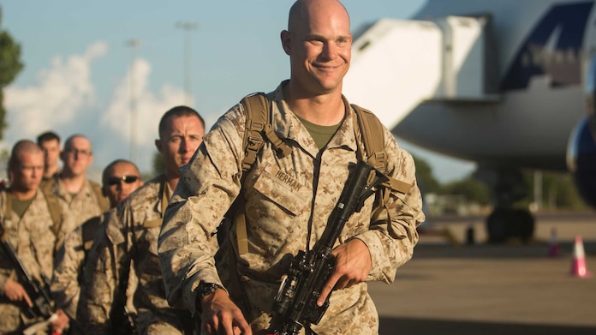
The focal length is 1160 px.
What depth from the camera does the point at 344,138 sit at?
12.1 feet

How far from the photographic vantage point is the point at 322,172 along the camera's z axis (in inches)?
143

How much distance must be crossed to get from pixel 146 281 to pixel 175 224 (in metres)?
1.96

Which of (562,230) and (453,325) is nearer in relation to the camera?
(453,325)

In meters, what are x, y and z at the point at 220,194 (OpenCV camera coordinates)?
(-0.24, 0.08, 3.53)

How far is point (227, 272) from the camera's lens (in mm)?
3768

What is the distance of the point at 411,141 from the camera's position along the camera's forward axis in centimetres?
2914

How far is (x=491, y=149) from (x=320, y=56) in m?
24.0

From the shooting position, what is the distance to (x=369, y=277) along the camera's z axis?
3.56 m

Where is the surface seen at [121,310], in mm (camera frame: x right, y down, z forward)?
(-860, 695, 5662)

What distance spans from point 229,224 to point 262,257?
19 centimetres

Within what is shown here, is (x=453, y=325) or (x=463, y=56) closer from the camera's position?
(x=453, y=325)

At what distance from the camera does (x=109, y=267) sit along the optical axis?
18.4 feet

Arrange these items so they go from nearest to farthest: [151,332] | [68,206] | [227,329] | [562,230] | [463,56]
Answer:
[227,329] < [151,332] < [68,206] < [463,56] < [562,230]

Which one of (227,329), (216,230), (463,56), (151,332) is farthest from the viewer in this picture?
(463,56)

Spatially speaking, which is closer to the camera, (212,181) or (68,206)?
(212,181)

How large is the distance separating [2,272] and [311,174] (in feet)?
13.6

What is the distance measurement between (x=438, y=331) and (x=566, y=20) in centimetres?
1485

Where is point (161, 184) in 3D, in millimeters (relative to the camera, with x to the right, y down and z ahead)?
(-663, 83, 5644)

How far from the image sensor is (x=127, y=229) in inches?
219

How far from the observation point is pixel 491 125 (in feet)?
87.6

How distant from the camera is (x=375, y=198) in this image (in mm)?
3758

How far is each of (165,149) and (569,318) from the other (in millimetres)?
7564
